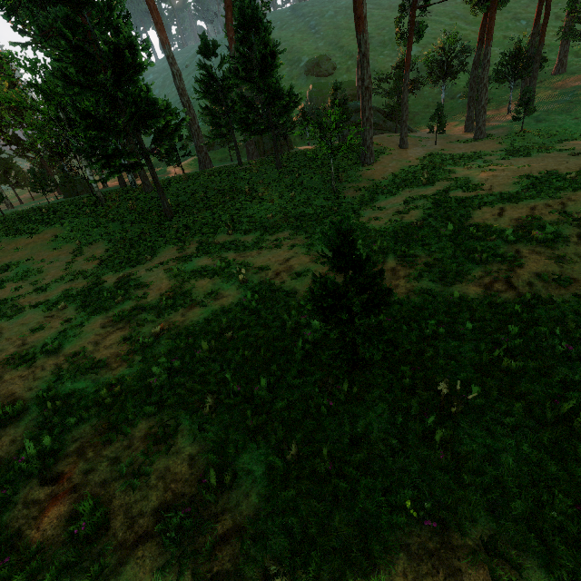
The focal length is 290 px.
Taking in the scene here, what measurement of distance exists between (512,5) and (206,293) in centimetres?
8545

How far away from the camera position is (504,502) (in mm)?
4117

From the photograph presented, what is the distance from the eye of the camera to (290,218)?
63.3 feet

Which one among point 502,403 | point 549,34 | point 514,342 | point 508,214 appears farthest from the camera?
point 549,34

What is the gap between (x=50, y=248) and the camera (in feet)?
67.7

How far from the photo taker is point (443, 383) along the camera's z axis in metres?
5.21

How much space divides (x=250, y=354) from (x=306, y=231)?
9.99 m

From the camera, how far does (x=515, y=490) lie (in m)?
4.13

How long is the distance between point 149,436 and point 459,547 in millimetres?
5870

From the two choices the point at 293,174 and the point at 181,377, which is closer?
the point at 181,377

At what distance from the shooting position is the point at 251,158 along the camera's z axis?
39156 mm

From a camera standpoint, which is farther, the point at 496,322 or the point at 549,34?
the point at 549,34

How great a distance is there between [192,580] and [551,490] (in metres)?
5.14

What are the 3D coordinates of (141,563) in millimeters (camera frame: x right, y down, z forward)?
(-2227, 4068, 4332)

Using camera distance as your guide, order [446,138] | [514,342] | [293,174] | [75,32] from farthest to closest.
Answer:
[446,138] > [293,174] > [75,32] > [514,342]

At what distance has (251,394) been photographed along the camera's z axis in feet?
22.5

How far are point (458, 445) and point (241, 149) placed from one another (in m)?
51.7

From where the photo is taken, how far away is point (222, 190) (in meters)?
25.2

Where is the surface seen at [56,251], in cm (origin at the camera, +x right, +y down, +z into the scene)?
(-1637, -277, 2034)

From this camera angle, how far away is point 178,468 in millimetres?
5539

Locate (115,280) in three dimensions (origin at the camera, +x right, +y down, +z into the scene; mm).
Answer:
(-9244, -552, 15367)

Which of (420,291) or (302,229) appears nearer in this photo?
(420,291)

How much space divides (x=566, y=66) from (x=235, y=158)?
46.9 meters
